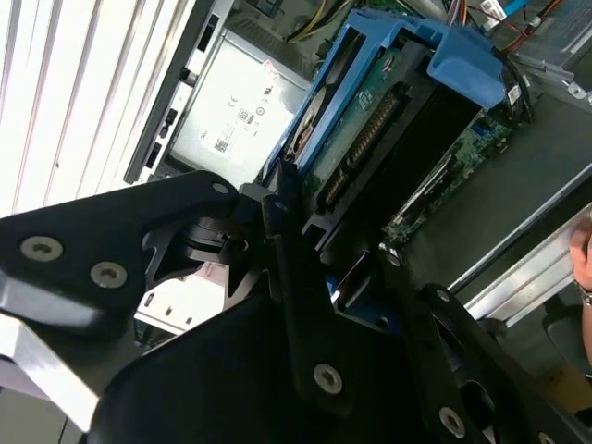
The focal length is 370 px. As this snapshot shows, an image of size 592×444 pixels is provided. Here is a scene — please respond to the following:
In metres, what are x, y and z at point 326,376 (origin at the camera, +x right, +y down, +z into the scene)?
(0.006, 0.028, 0.065)

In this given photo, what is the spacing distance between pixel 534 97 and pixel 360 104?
413mm

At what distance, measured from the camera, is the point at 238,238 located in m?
0.113

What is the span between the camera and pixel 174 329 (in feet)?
2.253

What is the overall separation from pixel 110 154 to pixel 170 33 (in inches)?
7.26

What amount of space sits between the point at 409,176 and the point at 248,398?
0.273ft

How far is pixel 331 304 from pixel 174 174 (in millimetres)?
273

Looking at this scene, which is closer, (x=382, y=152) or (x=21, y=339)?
(x=21, y=339)

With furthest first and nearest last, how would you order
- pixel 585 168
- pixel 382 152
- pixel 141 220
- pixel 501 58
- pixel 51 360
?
pixel 501 58, pixel 585 168, pixel 382 152, pixel 141 220, pixel 51 360

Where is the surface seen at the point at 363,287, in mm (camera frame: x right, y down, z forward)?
(23, 22, 120)

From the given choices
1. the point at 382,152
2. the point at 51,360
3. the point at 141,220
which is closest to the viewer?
the point at 51,360

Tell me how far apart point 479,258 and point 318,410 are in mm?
358

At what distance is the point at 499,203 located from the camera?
394 mm

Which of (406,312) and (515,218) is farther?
(515,218)

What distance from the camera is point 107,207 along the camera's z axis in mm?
82

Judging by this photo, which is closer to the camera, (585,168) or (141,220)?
(141,220)

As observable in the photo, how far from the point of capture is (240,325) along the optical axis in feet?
0.244

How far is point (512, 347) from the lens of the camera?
6.318 feet

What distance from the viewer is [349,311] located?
0.120 m

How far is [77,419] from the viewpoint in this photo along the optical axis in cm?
6.2

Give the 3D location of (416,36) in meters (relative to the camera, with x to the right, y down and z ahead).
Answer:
(0.038, -0.056, 0.112)

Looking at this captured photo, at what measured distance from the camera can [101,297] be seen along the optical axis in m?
0.064
